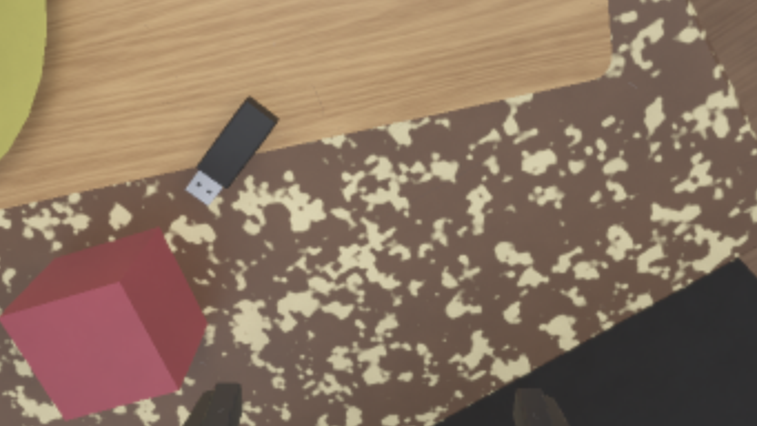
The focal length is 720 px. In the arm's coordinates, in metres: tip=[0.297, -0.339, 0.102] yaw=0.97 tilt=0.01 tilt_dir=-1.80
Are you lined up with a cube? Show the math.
Cube: at (107, 325)
Where the gripper would land: (385, 163)
Gap right in the image ~ -0.108 m
Gap up in the image ~ -0.051 m
Image right, in the arm's axes = (cos(yaw), sin(yaw)) = (cos(0.97), sin(0.97)) = (0.565, 0.825)
Image up, in the arm's axes = (-sin(yaw), cos(yaw)) = (-0.825, 0.565)
Move = gap right * image right + gap up * image up = -0.108 * (0.565, 0.825) + (-0.051) * (-0.825, 0.565) = (-0.019, -0.118) m
New position = tip + move = (0.297, -0.339) + (-0.019, -0.118) = (0.278, -0.457) m
Distance to move = sqrt((-0.019)**2 + (-0.118)**2) = 0.120 m
Lined up (within 0.02 m)? 0.120 >= 0.02, so no
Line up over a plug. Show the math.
Plug: at (231, 149)
Where the gripper would land: (385, 163)
Gap right in the image ~ -0.063 m
Gap up in the image ~ 0.008 m
Image right, in the arm's axes = (cos(yaw), sin(yaw)) = (cos(0.97), sin(0.97)) = (0.565, 0.825)
Image up, in the arm's axes = (-sin(yaw), cos(yaw)) = (-0.825, 0.565)
Move = gap right * image right + gap up * image up = -0.063 * (0.565, 0.825) + 0.008 * (-0.825, 0.565) = (-0.042, -0.047) m
New position = tip + move = (0.297, -0.339) + (-0.042, -0.047) = (0.255, -0.386) m
Distance to move = sqrt((-0.042)**2 + (-0.047)**2) = 0.063 m
Already lined up (within 0.02 m)? 0.063 >= 0.02, so no
